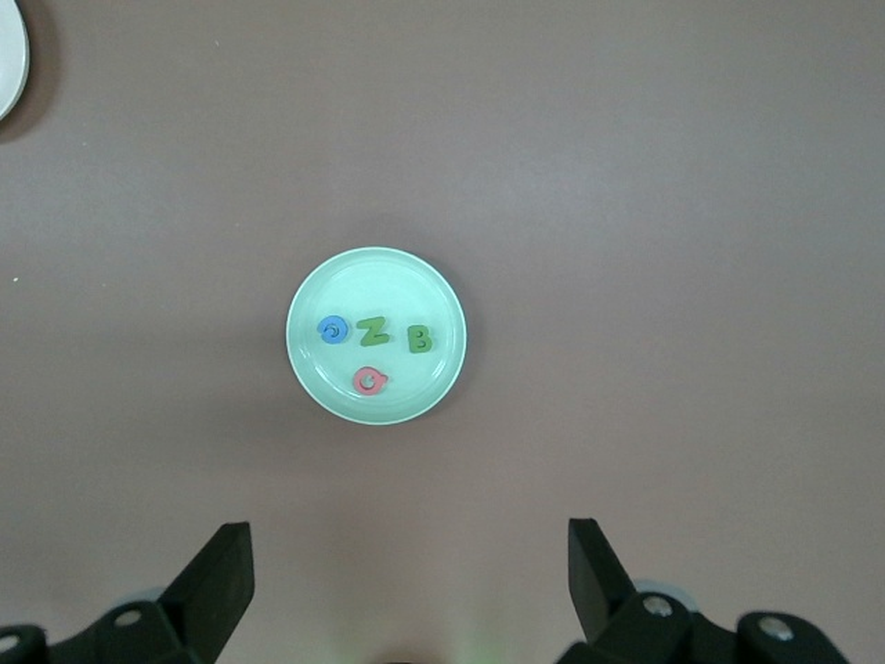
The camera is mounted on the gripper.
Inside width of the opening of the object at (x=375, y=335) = 0.187 m
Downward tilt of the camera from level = 81 degrees
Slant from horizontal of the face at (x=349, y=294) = 2 degrees
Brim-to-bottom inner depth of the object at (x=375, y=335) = 0.022 m
